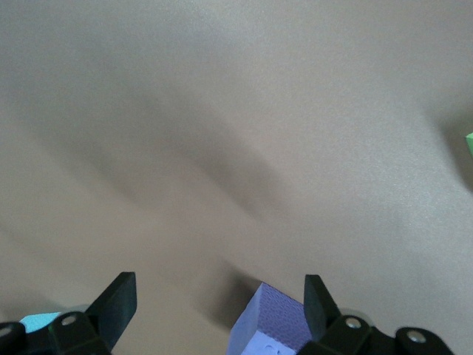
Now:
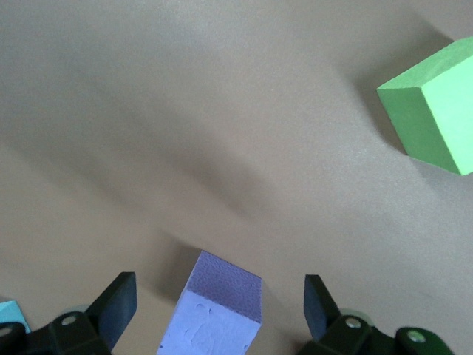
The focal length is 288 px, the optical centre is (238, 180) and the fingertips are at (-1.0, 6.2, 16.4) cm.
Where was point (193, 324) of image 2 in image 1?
out of view
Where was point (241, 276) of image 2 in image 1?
[301, 313]
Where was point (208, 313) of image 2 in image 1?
out of view
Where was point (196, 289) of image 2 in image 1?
[266, 330]
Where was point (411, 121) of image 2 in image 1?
out of view
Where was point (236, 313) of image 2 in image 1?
out of view
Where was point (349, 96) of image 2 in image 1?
[433, 141]
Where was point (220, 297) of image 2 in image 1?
[288, 339]
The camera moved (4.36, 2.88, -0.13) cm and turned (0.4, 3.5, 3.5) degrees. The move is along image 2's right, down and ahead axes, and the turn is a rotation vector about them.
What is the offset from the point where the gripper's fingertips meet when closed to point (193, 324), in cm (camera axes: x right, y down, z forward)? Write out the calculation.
In image 1: out of view, so can't triangulate
Depth ≈ 20.3 cm
Right of the camera ≈ -3.2 cm
Down from the camera ≈ 10.3 cm
From the fingertips = (right, down, depth) − fingertips = (-3.2, 10.3, 20.3) − (-1.0, 6.2, 16.4) = (-2.2, 4.1, 3.9) cm
Is that point where the fingertips would close? no
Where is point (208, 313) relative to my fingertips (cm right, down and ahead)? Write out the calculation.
In image 1: out of view, so can't triangulate
Depth ≈ 20.1 cm
Right of the camera = (x − centre x) × depth ÷ focal length = (208 − 238) × 20.1 ÷ 288 = -2.1 cm
Down from the camera = (y − centre y) × depth ÷ focal length = (313 − 180) × 20.1 ÷ 288 = 9.3 cm
From the fingertips = (right, down, depth) − fingertips = (-2.1, 9.3, 20.1) − (-1.0, 6.2, 16.4) = (-1.1, 3.1, 3.7) cm
Is that point where the fingertips would close? no
